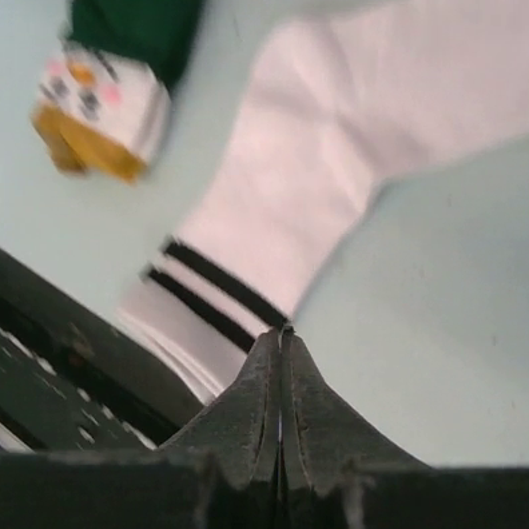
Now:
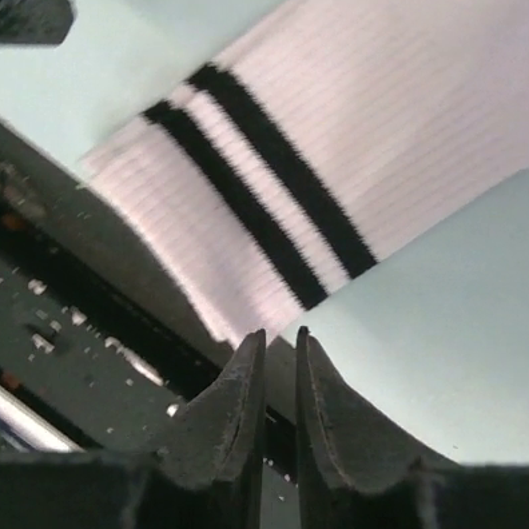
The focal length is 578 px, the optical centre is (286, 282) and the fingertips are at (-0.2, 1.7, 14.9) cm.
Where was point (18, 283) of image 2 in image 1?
[73, 394]
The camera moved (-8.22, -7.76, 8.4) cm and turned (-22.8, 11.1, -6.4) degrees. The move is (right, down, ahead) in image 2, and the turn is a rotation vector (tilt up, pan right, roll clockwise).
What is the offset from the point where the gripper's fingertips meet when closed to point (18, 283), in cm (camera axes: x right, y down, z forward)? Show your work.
Same point in image 1: (73, 394)
Lens distortion: small
Without the rotation = (73, 394) rotated by (22.8, -11.1, 6.4) degrees = (-69, 126)
Shift in y = 126 - 283 = -157 px
Pixels from centre = 126 - 282 = -156 px
Depth = (focal length * move down - pixels from centre * move ahead) / shift = (578 * (-7.76) - (-156) * 8.4) / (-157) = (-4485.28 - (-1310.4)) / (-157) = -3174.88 / (-157) = 20.2 cm
Right of the camera = (x - centre x) * depth / focal length = (18 - 286) * 20.2 / 578 = -9.4 cm
Down from the camera = (y - centre y) * depth / focal length = (283 - 282) * 20.2 / 578 = 0.0 cm
Offset = (right, down, depth) - fingertips = (-9.4, 0.0, 20.2) - (-0.2, 1.7, 14.9) = (-9.2, -1.7, 5.3) cm
Between the fingers? no
